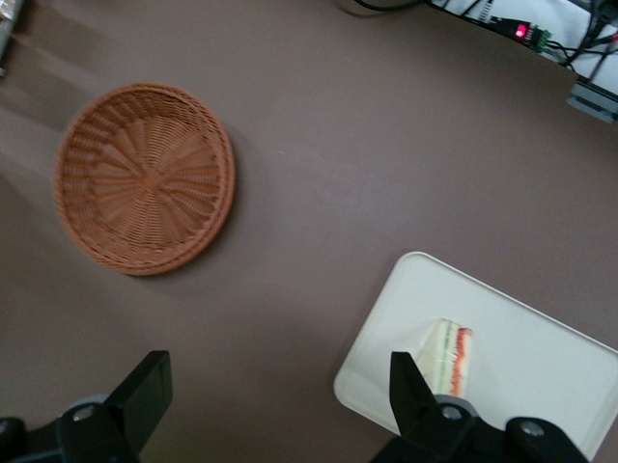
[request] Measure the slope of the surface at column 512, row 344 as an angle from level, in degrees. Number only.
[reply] 0
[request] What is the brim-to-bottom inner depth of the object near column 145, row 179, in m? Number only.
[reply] 0.05
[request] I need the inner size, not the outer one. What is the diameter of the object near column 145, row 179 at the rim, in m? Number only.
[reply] 0.27
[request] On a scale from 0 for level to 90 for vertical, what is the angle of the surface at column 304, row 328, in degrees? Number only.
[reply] 0
